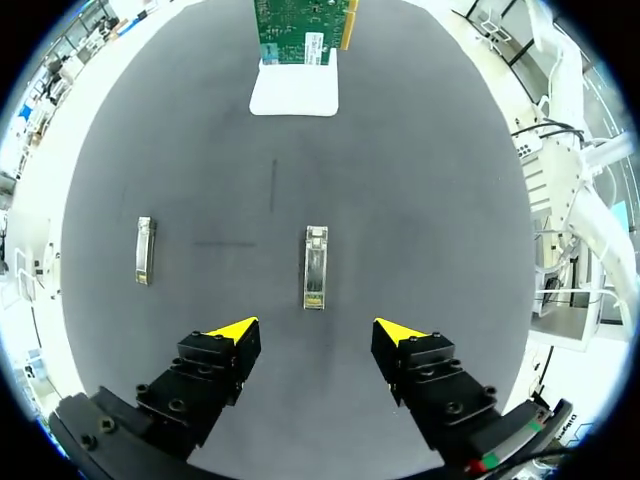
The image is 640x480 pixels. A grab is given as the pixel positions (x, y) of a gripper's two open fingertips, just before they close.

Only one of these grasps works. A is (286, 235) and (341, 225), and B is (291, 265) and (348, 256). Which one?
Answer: A

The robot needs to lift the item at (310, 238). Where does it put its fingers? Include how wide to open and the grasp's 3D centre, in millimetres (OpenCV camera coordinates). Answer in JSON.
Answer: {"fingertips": [[290, 243], [340, 244]], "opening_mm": 35, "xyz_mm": [-5, 0, 148]}

